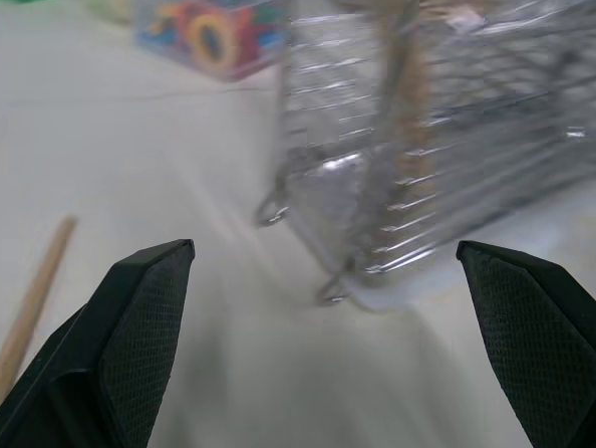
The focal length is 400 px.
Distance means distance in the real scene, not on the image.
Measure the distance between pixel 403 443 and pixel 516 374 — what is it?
0.187 feet

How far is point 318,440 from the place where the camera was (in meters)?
0.120

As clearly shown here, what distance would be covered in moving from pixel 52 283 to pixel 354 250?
0.386ft

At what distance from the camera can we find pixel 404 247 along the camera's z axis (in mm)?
165

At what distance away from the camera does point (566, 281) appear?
0.072 m

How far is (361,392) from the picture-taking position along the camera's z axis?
0.435ft

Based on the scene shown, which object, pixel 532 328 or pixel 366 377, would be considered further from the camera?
pixel 366 377

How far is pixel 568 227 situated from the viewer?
0.696ft

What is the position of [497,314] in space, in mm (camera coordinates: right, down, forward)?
(43, 20, 86)

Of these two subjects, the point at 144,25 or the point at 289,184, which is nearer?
the point at 289,184

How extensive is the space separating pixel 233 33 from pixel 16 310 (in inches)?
9.26

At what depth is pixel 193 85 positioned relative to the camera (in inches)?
11.47

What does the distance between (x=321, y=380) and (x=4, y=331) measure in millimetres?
111

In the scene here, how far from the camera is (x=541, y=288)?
0.232 ft

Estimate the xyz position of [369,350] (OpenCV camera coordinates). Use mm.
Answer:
(26, 46, 145)

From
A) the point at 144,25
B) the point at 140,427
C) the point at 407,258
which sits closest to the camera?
the point at 140,427

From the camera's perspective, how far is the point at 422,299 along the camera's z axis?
0.165 meters

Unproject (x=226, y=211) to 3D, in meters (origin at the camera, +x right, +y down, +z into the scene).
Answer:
(-0.035, -0.006, 0.193)

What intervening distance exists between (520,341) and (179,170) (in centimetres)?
18.1

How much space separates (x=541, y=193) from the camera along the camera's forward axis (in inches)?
8.03

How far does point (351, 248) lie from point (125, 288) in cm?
9.7

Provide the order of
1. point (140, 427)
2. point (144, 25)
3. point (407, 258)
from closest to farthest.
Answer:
1. point (140, 427)
2. point (407, 258)
3. point (144, 25)

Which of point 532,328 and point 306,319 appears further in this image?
point 306,319
